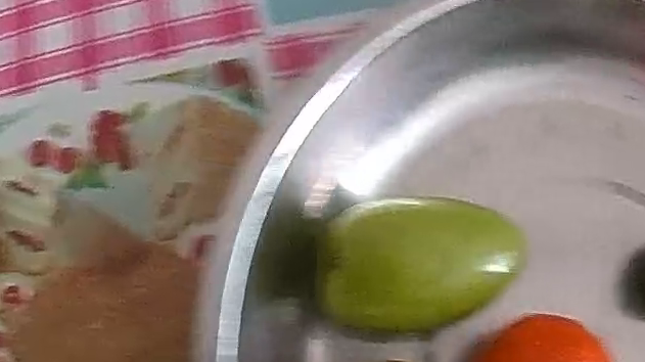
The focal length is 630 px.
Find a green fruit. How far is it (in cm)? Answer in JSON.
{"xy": [401, 265], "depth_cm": 15.1}
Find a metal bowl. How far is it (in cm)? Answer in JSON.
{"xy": [594, 108], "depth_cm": 18.4}
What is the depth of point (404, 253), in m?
0.151
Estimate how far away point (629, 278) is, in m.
0.172
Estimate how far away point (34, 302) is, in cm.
19.2
